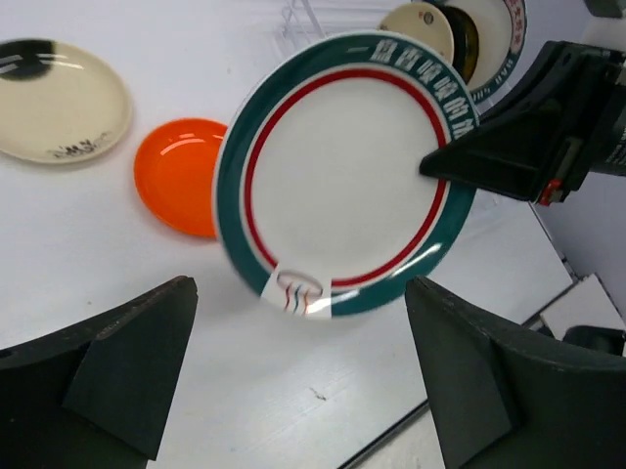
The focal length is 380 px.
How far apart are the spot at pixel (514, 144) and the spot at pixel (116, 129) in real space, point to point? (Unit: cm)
39.4 centimetres
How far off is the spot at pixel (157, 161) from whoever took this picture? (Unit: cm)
42.7 centimetres
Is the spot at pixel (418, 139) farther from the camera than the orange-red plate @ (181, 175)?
nope
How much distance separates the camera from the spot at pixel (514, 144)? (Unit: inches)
10.3 inches
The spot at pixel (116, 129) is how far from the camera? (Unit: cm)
41.9 centimetres
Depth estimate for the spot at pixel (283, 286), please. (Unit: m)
0.264 metres
